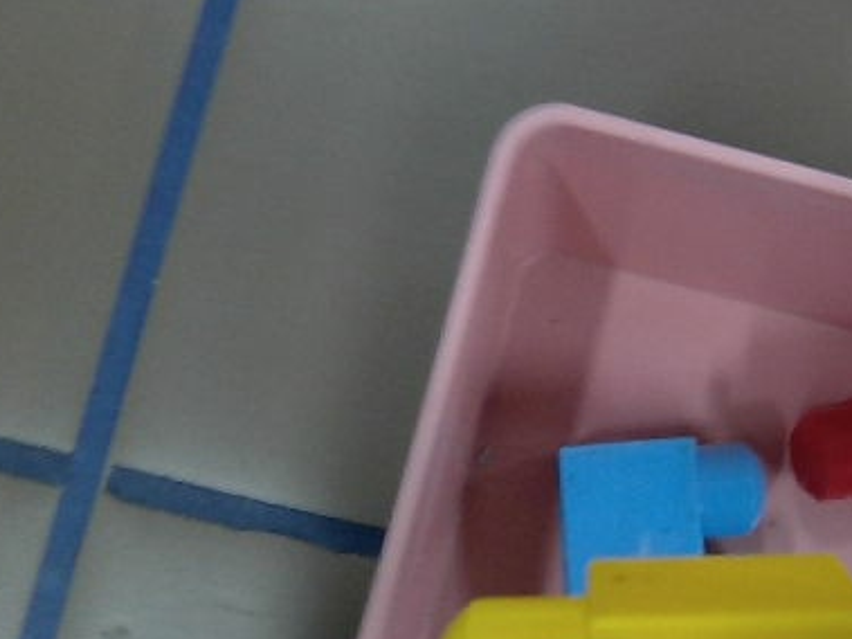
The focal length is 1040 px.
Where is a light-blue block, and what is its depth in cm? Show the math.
Location: (646, 498)
Endpoints: (563, 520), (762, 503)
Size in the image = √((762 − 563)² + (520 − 503)²) = 200 px
Actual size ≈ 5.7 cm
Depth = focal length × actual size / size in the image = 1040 × 5.7 / 200 = 29.6 cm
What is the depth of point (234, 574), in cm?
31.2
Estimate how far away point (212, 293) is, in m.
0.32
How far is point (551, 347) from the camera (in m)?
0.32
